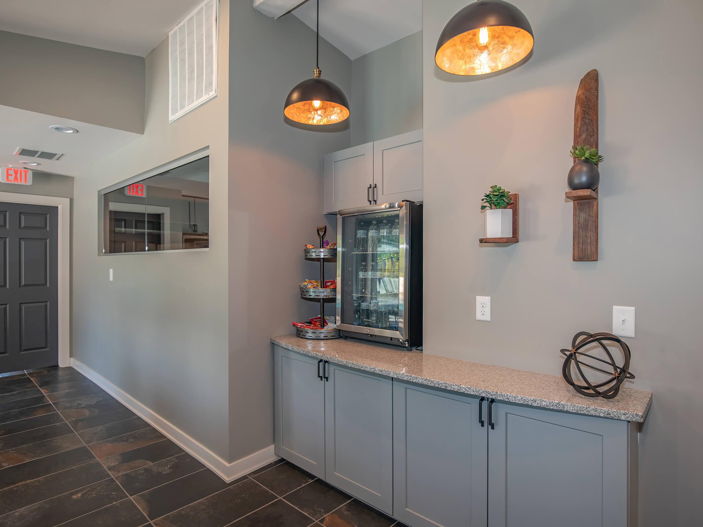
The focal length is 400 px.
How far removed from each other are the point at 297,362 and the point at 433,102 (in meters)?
1.76

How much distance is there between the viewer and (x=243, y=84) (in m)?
2.53

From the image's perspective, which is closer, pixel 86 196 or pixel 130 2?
pixel 130 2

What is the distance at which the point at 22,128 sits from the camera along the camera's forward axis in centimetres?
307

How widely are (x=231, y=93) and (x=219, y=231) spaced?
87 cm

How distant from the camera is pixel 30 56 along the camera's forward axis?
2707mm

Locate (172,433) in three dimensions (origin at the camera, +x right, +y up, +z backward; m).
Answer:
(-1.37, -1.30, -2.96)

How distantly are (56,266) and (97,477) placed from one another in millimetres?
3389

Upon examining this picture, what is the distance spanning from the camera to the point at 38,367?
15.4 feet

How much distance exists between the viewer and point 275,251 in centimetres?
272

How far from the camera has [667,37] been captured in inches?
62.7

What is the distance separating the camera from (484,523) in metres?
1.73

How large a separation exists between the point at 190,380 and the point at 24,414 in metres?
1.90

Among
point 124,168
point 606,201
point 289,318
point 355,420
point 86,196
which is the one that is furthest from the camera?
point 86,196

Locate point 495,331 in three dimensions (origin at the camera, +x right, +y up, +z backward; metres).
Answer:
(0.72, -0.34, -2.03)

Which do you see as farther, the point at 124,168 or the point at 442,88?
the point at 124,168

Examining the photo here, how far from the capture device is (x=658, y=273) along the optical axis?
1.61 metres

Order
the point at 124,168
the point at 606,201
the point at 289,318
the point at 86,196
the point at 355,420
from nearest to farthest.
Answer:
the point at 606,201
the point at 355,420
the point at 289,318
the point at 124,168
the point at 86,196

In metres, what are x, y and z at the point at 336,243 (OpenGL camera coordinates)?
(-0.12, 0.14, -2.92)

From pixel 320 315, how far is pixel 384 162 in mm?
1145

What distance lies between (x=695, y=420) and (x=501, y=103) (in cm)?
156

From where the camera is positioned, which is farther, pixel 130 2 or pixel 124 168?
pixel 124 168

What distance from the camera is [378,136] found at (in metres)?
3.23
